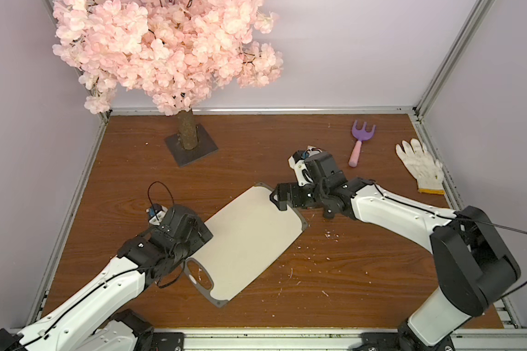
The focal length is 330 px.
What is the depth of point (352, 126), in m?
1.172
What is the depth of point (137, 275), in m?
0.546
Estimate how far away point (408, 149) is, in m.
1.118
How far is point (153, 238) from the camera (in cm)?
64.8
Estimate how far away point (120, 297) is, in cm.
52.7
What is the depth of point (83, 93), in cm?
81.4
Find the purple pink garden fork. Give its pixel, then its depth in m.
(361, 135), 1.147 m
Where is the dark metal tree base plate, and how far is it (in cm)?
(205, 145), 114.1 cm
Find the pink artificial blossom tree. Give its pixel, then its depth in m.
(187, 31), 0.776 m
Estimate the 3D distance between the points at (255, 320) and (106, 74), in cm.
67.6
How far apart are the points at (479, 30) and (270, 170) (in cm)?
73.8
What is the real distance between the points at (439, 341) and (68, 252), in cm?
90.3
